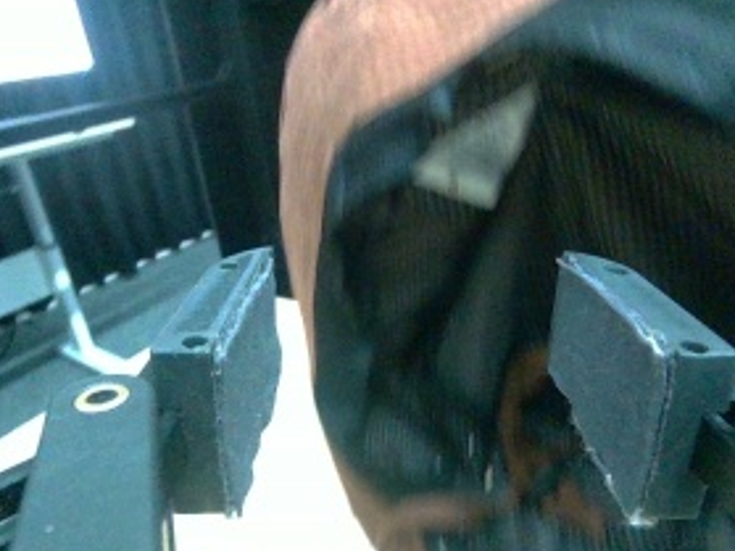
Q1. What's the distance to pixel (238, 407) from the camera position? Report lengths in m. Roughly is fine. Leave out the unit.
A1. 0.08

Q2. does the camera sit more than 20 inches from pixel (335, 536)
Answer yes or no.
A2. no

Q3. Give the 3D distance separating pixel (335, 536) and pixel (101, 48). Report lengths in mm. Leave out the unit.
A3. 2201

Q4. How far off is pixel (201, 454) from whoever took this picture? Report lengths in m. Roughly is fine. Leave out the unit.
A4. 0.08

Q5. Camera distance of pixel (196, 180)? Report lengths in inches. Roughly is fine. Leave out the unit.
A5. 99

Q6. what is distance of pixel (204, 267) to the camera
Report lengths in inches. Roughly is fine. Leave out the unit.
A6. 96

